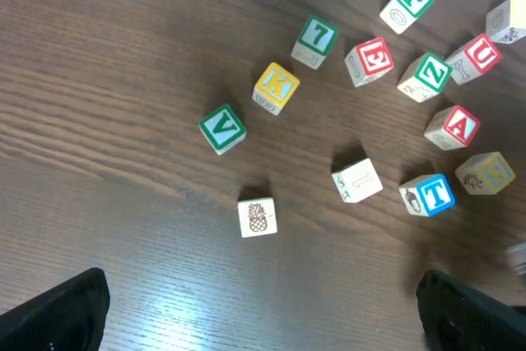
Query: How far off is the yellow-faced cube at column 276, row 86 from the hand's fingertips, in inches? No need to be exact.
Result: 8 in
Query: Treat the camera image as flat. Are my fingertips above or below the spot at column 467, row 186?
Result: below
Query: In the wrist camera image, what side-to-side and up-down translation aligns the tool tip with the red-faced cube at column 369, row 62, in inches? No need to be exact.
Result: right by 4 in, up by 2 in
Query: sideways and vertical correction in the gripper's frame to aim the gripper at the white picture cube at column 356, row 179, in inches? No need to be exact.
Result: right by 3 in, down by 2 in
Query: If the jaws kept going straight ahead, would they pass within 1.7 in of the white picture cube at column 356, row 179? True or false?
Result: false
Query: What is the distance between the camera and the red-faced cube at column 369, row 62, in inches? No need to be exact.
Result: 11 in
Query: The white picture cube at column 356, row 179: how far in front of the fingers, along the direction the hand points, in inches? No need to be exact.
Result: 7 in
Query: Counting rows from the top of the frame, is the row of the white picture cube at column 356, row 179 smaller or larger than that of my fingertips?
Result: smaller
